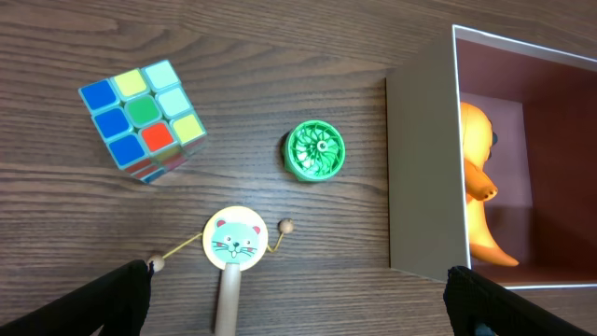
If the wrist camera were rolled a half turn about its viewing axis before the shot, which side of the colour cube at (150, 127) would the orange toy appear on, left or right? Left
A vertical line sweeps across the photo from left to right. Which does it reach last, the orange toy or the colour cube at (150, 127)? The orange toy
